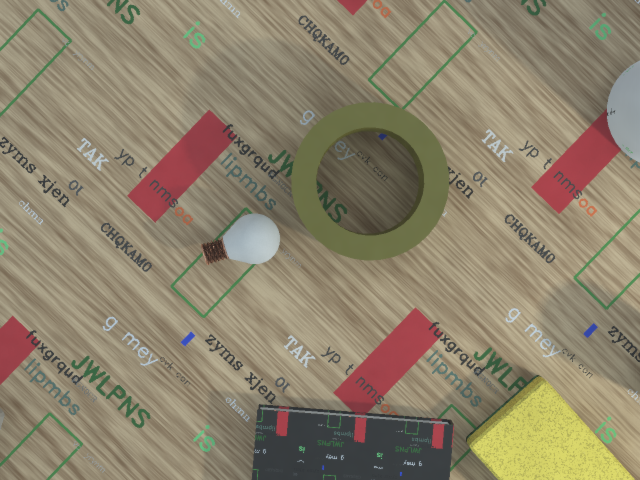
- Kindly provide the distance between the spot at (361, 456) and the bulb at (245, 241).
- 7.0 inches.
- camera to the bulb at (245, 241) distance pls
- 33.8 inches.
- So how far away from us is the spot at (361, 456) in this picture?
- 34.5 inches.
- Estimate the camera's range to the spot at (39, 58).
- 35.0 inches.
